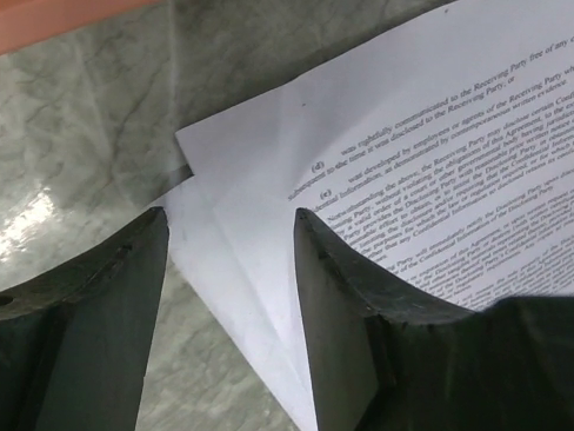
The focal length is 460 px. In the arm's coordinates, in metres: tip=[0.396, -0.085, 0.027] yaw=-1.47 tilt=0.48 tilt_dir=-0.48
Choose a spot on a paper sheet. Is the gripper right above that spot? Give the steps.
Paper sheet: pixel (449, 144)
Where the gripper would land: (220, 198)
Offset right in the image ~ 0.091 m
Offset up in the image ~ 0.009 m
Image right, in the arm's axes = (cos(yaw), sin(yaw)) = (cos(-1.47), sin(-1.47)) = (0.101, -0.995)
Image up, in the arm's axes = (-sin(yaw), cos(yaw)) = (0.995, 0.101)
Move = offset right * image right + offset up * image up = 0.091 * (0.101, -0.995) + 0.009 * (0.995, 0.101) = (0.018, -0.090) m
Goal = tip + move = (0.396, -0.085) + (0.018, -0.090) = (0.414, -0.175) m
Length of the move = sqrt(0.018**2 + (-0.090)**2) = 0.092 m
Lined up (within 0.02 m)? 0.092 >= 0.02, so no
